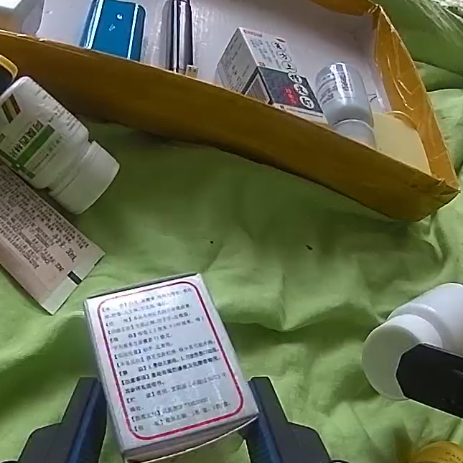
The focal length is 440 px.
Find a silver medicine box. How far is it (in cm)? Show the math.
Location: (168, 372)
Edges: (104, 393), (233, 347)
Span in the image = sqrt((233 - 104)**2 + (393 - 347)**2) = 137 px
Actual span ~ 3.3 cm
Distance from the camera = focal length * actual span / span in the image = 440 * 3.3 / 137 = 10.6 cm
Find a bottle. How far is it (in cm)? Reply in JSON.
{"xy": [425, 333], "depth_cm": 13.7}
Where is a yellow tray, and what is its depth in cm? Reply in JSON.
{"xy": [188, 110], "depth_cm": 19.5}
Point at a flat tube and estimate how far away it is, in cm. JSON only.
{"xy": [19, 222], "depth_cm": 15.9}
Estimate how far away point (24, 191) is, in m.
0.17
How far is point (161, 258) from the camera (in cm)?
18.0
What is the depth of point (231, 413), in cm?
9.9
